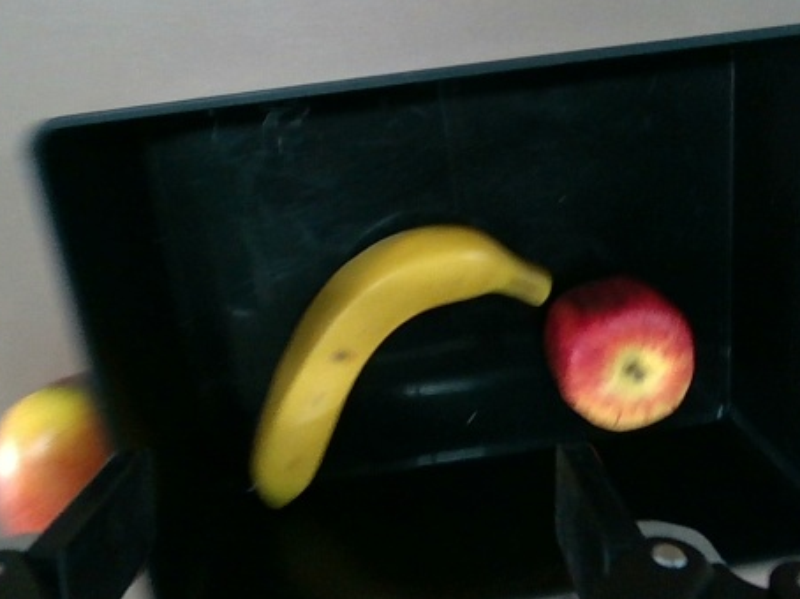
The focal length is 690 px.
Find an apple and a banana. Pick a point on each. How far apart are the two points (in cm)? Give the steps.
Apple: pixel (617, 340), depth ≈ 31.8 cm
Banana: pixel (425, 266), depth ≈ 32.6 cm
Offset in the image plane ≈ 9.6 cm
Depth offset = 32.6 − 31.8 = 0.8 cm
Distance = √(offset in the image plane² + depth offset²) = √(9.6² + 0.8²) = 9.6 cm
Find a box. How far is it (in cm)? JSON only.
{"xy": [711, 168], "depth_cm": 36.3}
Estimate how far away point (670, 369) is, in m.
0.321
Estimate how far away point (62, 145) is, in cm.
25.5
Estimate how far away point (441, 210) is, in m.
0.357
